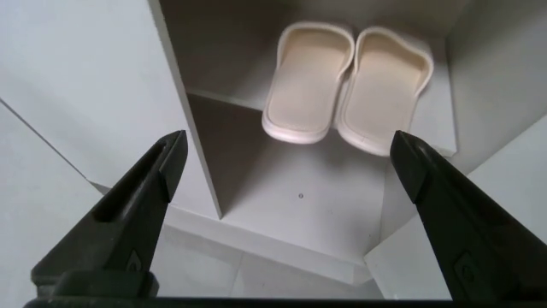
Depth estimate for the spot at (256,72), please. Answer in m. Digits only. 0.358
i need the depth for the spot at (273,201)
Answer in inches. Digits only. 19.7
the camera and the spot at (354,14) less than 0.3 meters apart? No
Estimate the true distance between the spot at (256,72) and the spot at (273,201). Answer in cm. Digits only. 23.9
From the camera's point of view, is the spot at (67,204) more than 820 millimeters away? No
